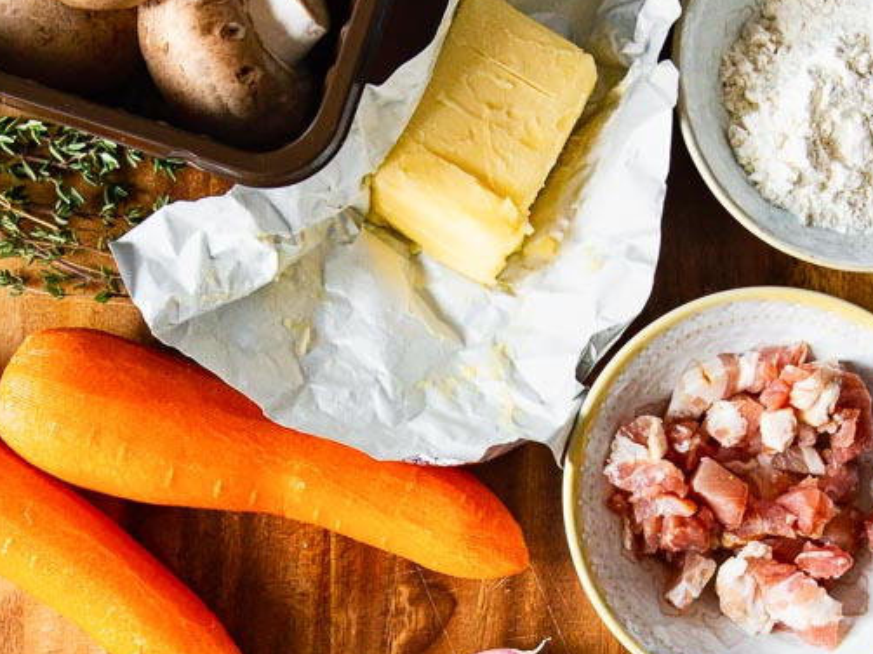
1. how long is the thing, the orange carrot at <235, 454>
166 millimetres
